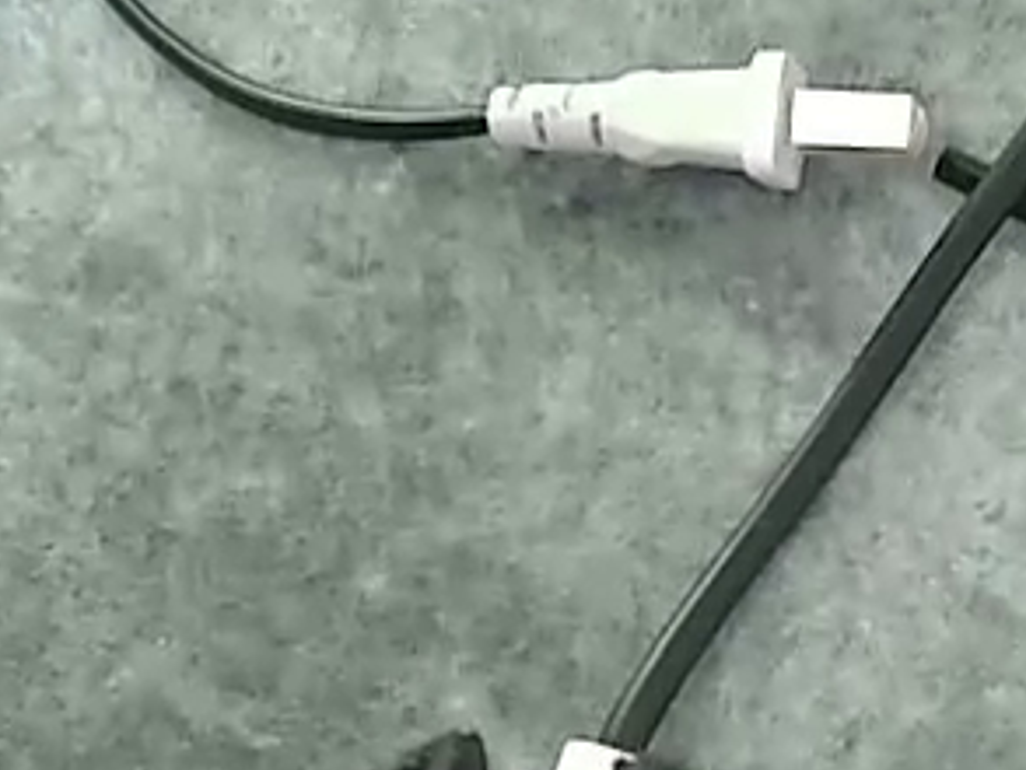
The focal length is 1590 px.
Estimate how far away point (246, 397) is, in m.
0.202
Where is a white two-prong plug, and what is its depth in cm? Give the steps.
Location: (754, 120)
Endpoints: (548, 84), (925, 141)
Apparent span = √((925 - 548)² + (141 - 84)²) = 381 px
Real span ≈ 4.8 cm
Depth = focal length · real span / apparent span = 1590 · 4.8 / 381 = 20.0 cm
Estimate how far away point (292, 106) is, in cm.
21.6
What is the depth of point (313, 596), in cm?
19.2
